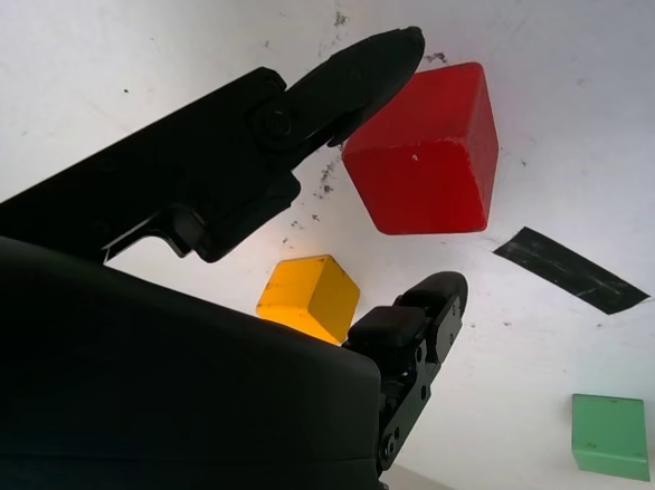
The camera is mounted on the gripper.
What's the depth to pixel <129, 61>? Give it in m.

~0.234 m

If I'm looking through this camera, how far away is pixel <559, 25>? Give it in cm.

~15.1 cm

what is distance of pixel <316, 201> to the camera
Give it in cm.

~27.1 cm

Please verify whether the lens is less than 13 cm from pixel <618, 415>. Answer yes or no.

no

